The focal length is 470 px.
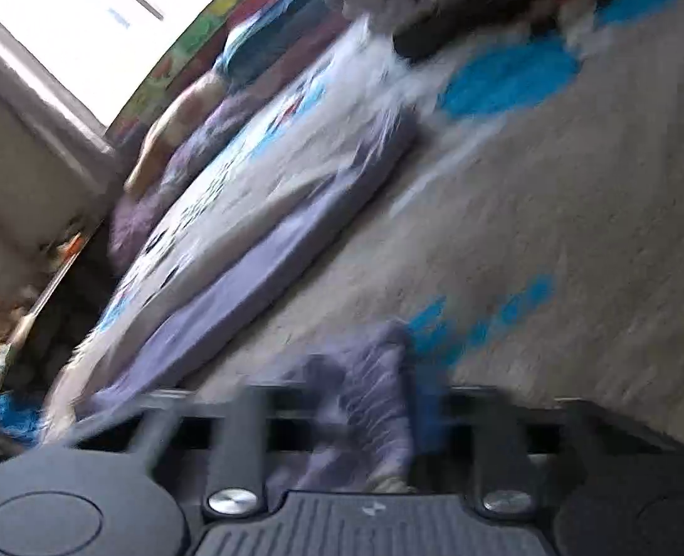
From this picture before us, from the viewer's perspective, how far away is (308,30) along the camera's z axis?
44.72 inches

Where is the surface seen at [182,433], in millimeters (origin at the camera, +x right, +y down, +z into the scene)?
(-29, 28, 78)

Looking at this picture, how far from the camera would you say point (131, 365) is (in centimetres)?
45.3

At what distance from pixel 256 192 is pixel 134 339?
0.211m

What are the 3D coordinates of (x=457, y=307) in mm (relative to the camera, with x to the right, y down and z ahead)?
(39, 10, 156)

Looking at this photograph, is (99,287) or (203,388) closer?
(203,388)

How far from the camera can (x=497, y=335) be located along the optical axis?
0.439ft

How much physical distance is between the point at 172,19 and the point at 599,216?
1.925 metres

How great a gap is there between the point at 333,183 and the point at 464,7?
18.1 cm

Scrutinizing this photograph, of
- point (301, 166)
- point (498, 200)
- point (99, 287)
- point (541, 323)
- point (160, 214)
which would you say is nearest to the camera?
point (541, 323)

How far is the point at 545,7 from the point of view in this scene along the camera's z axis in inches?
10.03

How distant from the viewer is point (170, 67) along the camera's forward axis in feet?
5.151

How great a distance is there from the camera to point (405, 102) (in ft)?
1.107

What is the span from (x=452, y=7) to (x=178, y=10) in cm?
166.4

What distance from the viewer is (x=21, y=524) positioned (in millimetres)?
45

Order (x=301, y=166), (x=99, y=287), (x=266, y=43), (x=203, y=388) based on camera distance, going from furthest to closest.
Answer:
1. (x=99, y=287)
2. (x=266, y=43)
3. (x=301, y=166)
4. (x=203, y=388)

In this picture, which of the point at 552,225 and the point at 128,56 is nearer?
the point at 552,225

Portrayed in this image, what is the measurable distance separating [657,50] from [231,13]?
5.470 feet

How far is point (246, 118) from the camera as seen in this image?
122.0cm

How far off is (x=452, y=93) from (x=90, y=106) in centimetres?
194.8

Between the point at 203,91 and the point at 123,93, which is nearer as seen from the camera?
the point at 203,91

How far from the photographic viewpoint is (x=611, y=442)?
0.069 m

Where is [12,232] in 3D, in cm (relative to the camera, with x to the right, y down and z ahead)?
(-174.7, -21.4, 200.8)
